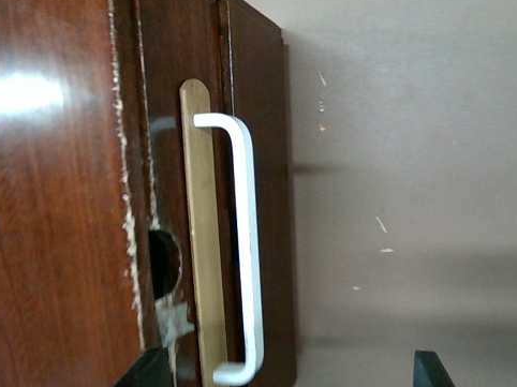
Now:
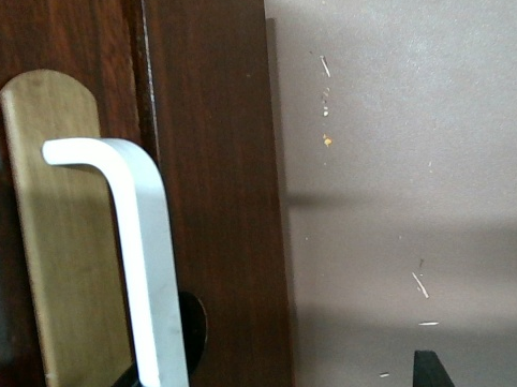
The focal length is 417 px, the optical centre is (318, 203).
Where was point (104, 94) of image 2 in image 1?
[210, 92]
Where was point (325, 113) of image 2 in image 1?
[321, 109]
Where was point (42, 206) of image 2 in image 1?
[192, 148]
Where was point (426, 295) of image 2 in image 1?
[385, 231]
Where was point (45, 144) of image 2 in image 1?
[194, 116]
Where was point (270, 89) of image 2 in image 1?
[284, 92]
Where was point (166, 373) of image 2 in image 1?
[251, 235]
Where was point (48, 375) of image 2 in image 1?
[191, 233]
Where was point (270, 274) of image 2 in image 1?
[282, 216]
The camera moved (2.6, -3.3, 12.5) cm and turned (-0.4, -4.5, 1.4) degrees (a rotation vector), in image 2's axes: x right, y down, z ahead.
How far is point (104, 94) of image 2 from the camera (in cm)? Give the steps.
In image 1: (210, 92)
Lens distortion: small
Corrected for the turn = (210, 92) rotated by (0.4, 4.5, -1.4) degrees = (241, 93)
Parallax in x = 241 − 104 = 137 px
Pixels from centre = 241 − 318 = -77 px
Depth = (focal length × move right − pixels from centre × move ahead) / parallax = (417 × 2.6 − (-77) × 12.5) / 137 = (1084.2 − (-962.5)) / 137 = 2046.7 / 137 = 14.9 cm
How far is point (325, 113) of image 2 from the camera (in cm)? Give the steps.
In image 1: (321, 109)
Lens distortion: small
Corrected for the turn = (321, 109) rotated by (0.4, 4.5, -1.4) degrees = (352, 105)
Parallax in x = 352 − 325 = 27 px
Pixels from centre = 352 − 318 = 34 px
Depth = (focal length × move right − pixels from centre × move ahead) / parallax = (417 × 2.6 − 34 × 12.5) / 27 = (1084.2 − 425) / 27 = 659.2 / 27 = 24.4 cm
